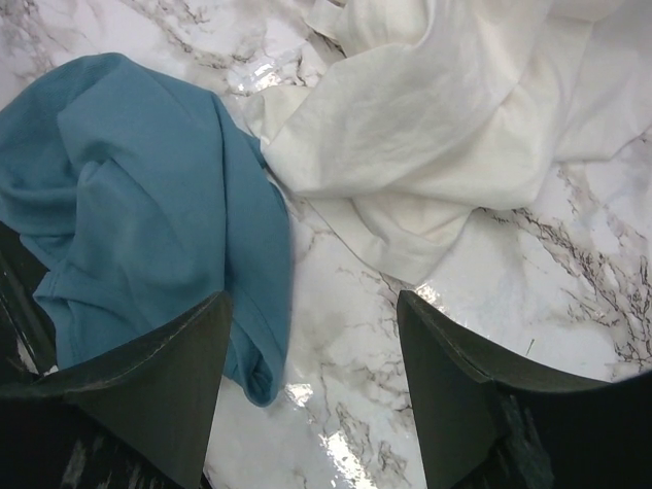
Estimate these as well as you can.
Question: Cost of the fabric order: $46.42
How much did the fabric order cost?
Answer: The fabric order cost $46.42.

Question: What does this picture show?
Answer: A blue cloth and a white cloth lie crumpled on a shiny marble-patterned surface, with dark gripper fingers at the bottom edge.

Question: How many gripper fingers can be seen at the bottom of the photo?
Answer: There are two gripper fingers.

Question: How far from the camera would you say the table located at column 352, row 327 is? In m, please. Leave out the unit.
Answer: 0.304

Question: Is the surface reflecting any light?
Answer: Yes, it has bright reflections.

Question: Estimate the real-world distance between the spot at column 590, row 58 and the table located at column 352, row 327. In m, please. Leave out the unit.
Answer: 0.269

